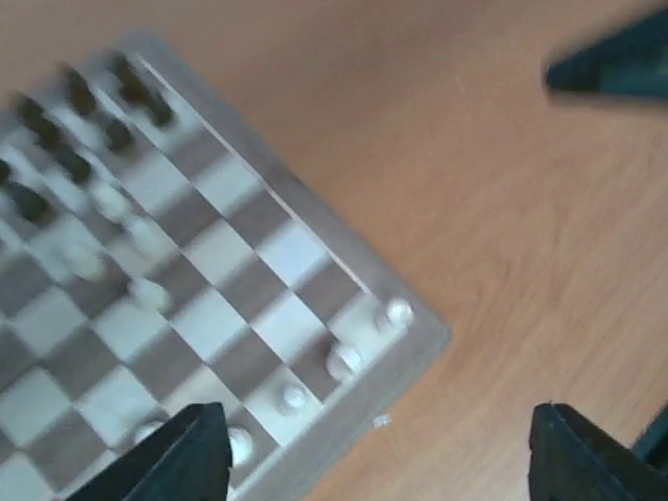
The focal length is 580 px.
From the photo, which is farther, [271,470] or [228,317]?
[228,317]

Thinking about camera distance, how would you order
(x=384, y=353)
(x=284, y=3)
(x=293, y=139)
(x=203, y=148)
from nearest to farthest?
(x=384, y=353), (x=203, y=148), (x=293, y=139), (x=284, y=3)

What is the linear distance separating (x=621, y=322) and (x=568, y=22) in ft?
0.808

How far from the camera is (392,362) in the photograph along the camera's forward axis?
32.8cm

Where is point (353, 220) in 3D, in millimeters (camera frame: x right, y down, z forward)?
(14, -20, 381)

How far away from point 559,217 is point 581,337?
8.4 cm

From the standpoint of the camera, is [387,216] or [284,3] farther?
[284,3]

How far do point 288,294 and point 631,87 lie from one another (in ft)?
0.726

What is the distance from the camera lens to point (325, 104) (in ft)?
1.337

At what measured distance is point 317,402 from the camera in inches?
12.54

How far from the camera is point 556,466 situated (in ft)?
0.264

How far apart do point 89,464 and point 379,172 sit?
0.790 feet

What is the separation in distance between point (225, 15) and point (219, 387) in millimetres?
270

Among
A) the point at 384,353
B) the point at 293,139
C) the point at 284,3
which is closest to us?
the point at 384,353

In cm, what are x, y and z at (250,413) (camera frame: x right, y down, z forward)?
(-4.4, 8.6, 31.5)

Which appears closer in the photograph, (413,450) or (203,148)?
(413,450)

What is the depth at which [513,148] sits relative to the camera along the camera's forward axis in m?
0.408

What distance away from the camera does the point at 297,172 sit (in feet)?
1.275

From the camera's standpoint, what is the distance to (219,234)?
344mm

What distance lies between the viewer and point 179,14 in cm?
42.2

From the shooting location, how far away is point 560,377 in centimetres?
35.6

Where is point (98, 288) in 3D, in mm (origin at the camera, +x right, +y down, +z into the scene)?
(-130, 21, 330)

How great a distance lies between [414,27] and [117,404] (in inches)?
13.00
